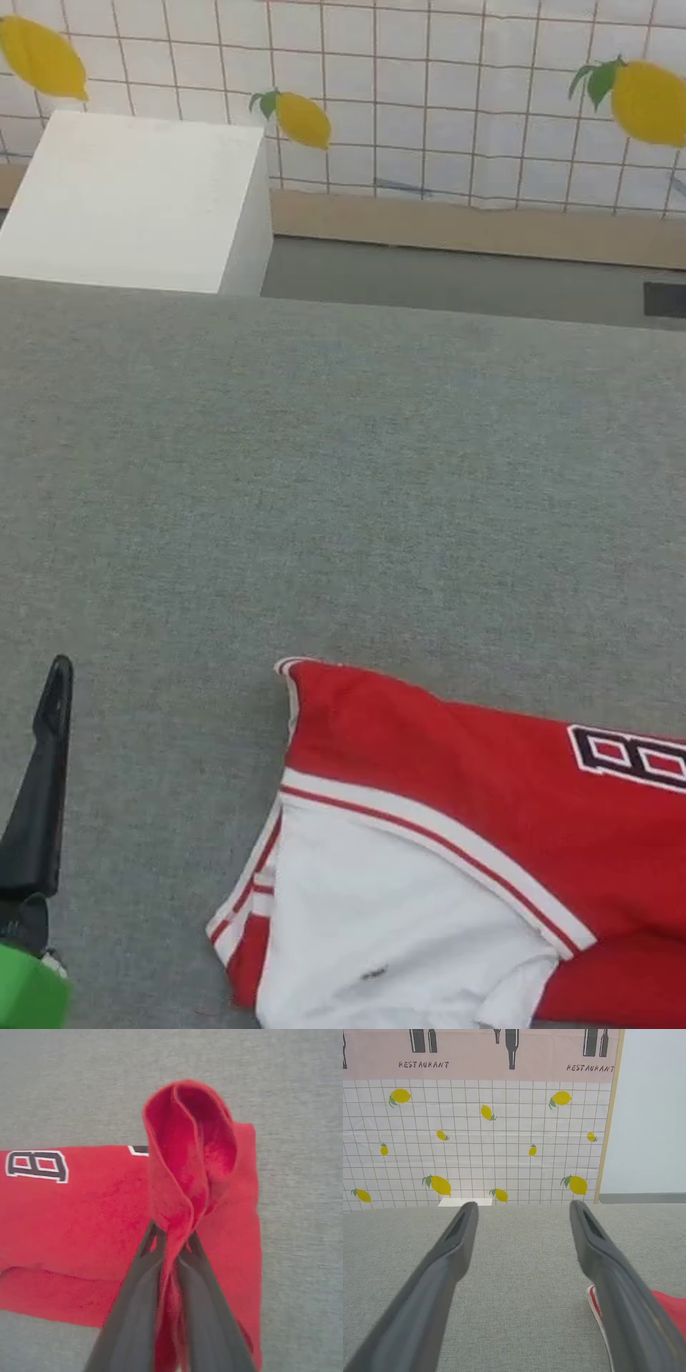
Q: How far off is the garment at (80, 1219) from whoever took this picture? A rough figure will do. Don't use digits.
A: seven inches
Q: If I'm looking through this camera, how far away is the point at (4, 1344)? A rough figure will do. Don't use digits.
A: seven inches
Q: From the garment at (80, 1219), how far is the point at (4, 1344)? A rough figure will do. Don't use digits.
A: five inches
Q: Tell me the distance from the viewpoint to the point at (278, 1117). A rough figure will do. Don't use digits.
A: six inches
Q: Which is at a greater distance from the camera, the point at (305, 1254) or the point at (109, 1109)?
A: the point at (109, 1109)
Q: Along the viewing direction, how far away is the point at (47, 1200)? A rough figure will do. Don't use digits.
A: seven inches
